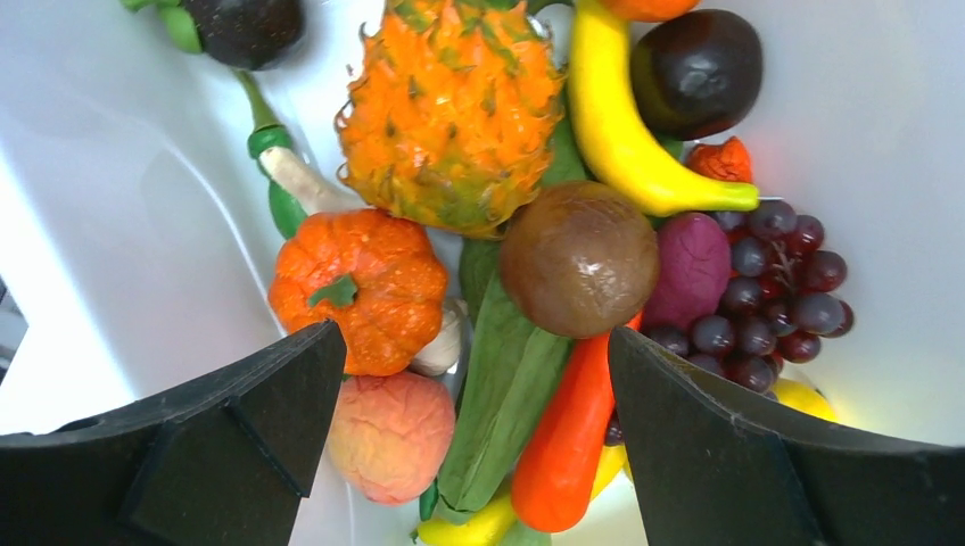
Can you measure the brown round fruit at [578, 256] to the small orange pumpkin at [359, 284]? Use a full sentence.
Going straight from the brown round fruit at [578, 256] to the small orange pumpkin at [359, 284] covers 0.096 meters.
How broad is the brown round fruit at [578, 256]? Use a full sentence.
A gripper closing on the brown round fruit at [578, 256] needs an opening of about 0.072 meters.
